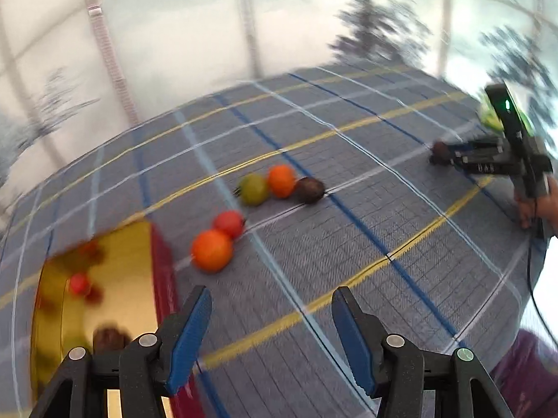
**what depth is the green fruit @ (253, 188) at**
Approx. 28.0 cm

**Any idea how wide the small orange @ (212, 245) is?**
Approx. 4.1 cm

**Teleop here, how wide is the green fruit @ (253, 188) so I can set the jaws?**
Approx. 3.6 cm

**What's the distance from my viewpoint to the small orange @ (212, 245)?**
Approx. 23.3 cm

**Let me check the distance from the green fruit @ (253, 188) to the small orange @ (212, 245).**
Approx. 8.4 cm

